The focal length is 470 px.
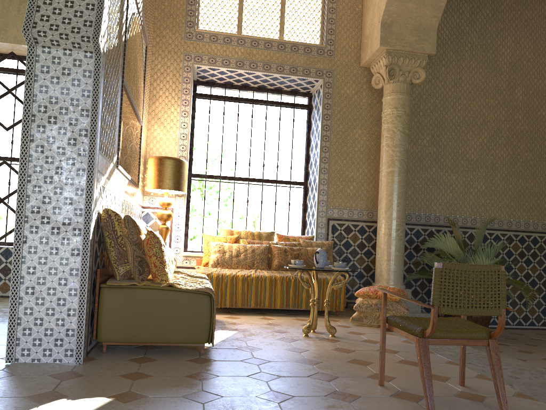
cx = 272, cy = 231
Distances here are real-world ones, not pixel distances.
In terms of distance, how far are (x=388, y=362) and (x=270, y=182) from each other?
6.40 metres

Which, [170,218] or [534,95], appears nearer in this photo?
[170,218]

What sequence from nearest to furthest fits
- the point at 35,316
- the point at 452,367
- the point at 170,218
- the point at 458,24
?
the point at 35,316 → the point at 452,367 → the point at 170,218 → the point at 458,24

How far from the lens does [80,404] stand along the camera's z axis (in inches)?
140

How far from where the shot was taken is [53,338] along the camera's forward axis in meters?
4.61

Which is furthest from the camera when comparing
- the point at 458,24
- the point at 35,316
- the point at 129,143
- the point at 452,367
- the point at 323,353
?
the point at 458,24

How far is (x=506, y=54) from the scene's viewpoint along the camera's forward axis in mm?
11131

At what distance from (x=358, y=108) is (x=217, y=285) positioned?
5.08 metres

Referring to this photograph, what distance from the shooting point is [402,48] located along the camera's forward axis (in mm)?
9491

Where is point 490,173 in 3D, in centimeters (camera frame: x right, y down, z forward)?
(506, -135, 1100)

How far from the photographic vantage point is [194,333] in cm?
521

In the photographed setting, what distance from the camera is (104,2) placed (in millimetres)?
4705

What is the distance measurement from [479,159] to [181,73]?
6971 mm

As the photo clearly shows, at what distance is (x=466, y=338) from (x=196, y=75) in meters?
8.54

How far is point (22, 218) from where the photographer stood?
4571 mm

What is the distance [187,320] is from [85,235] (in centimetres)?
141

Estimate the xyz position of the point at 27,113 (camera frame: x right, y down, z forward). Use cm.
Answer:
(-239, -115, 460)

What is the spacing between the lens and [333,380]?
180 inches

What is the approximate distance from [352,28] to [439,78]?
7.57 feet

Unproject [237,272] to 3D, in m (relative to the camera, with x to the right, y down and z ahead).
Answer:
(-0.66, 0.76, 8.78)

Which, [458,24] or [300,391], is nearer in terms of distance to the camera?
[300,391]

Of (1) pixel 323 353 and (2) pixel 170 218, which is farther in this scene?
(2) pixel 170 218

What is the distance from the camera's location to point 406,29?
31.2 feet
